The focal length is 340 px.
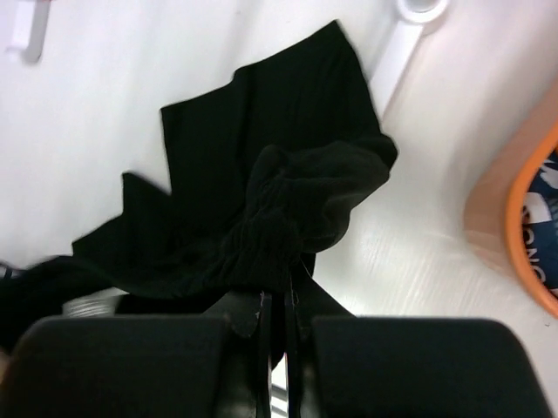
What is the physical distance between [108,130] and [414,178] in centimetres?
40.3

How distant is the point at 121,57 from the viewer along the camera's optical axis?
461 mm

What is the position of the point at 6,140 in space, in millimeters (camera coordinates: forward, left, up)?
(495, 405, 106)

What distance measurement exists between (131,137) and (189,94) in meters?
0.099

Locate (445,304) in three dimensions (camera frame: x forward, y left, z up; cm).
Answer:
(38.5, -18.5, -10.4)

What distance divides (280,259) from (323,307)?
0.141ft

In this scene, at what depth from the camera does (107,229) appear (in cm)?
45.9

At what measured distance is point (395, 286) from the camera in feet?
1.295

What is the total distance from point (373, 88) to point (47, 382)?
40.2 centimetres

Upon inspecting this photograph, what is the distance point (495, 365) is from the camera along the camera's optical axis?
1.23 inches

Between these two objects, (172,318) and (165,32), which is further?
(165,32)

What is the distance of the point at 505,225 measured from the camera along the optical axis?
22.6 cm

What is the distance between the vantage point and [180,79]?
44.5 centimetres

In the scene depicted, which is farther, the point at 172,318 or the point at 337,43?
the point at 337,43

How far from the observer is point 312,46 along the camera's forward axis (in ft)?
1.345

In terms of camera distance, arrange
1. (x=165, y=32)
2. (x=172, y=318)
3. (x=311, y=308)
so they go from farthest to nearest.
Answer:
(x=165, y=32)
(x=311, y=308)
(x=172, y=318)

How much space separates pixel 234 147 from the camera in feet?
1.392

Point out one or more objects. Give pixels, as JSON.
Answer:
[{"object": "black shorts", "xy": [262, 210]}]
